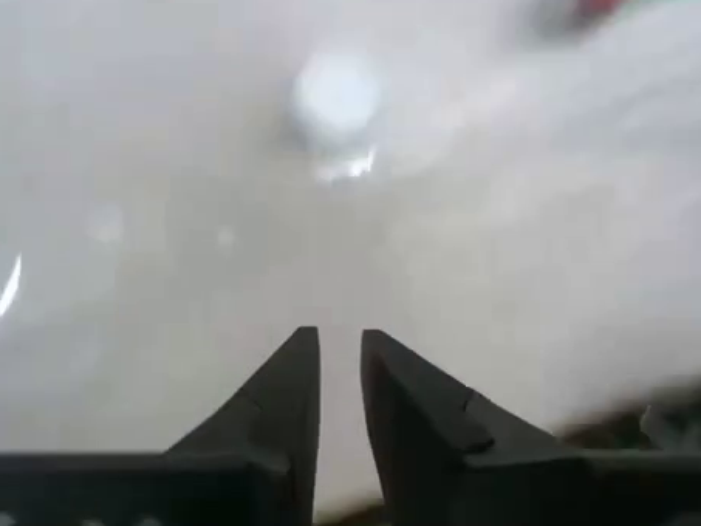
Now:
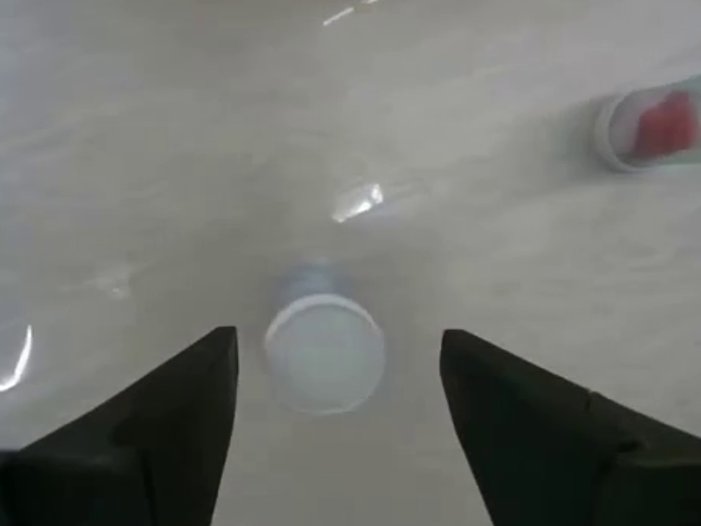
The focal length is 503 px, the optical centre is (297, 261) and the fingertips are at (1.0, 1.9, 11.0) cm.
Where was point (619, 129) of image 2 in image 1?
out of view
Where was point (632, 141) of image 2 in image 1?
[576, 4]
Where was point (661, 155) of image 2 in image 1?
[596, 17]
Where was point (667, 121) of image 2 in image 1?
out of view
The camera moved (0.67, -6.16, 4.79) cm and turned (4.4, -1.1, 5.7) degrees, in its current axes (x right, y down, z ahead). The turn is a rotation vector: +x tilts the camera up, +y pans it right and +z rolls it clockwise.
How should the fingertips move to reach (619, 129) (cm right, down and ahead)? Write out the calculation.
In image 1: out of view, so can't triangulate
Depth: about 15.7 cm
Right of the camera: about 10.2 cm
Down from the camera: about -4.2 cm
From the fingertips = (right, down, depth) - fingertips = (10.2, -4.2, 15.7) - (1.0, 1.9, 11.0) = (9.2, -6.1, 4.7) cm
Between the fingers? no
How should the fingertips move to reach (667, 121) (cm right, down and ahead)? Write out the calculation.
In image 1: out of view, so can't triangulate
Depth: about 14.3 cm
Right of the camera: about 10.7 cm
Down from the camera: about -4.0 cm
From the fingertips = (right, down, depth) - fingertips = (10.7, -4.0, 14.3) - (1.0, 1.9, 11.0) = (9.7, -5.9, 3.3) cm
Between the fingers? no
